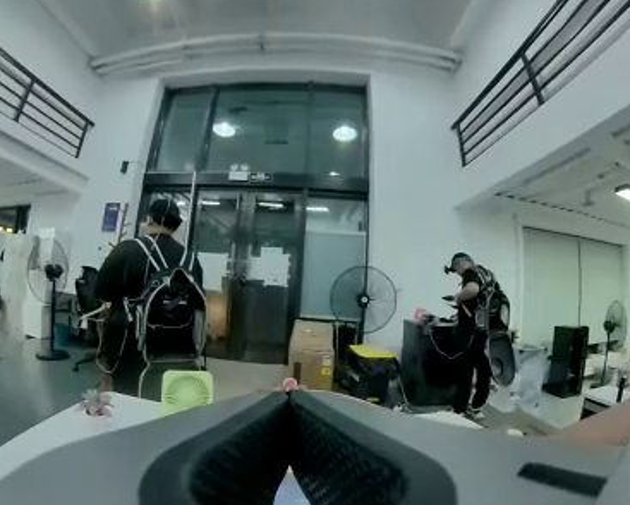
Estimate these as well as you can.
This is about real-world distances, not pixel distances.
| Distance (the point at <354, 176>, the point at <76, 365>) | 464 centimetres |
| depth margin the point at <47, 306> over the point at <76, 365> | 54 centimetres |
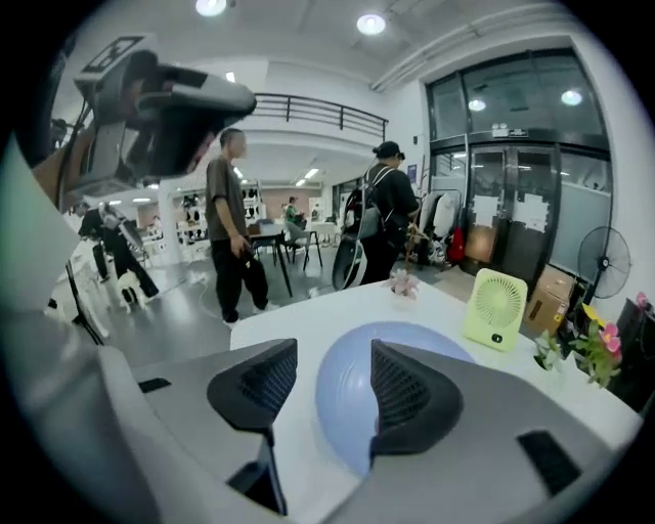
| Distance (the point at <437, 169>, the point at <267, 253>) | 460 centimetres |
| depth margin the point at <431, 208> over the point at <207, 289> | 92 centimetres |
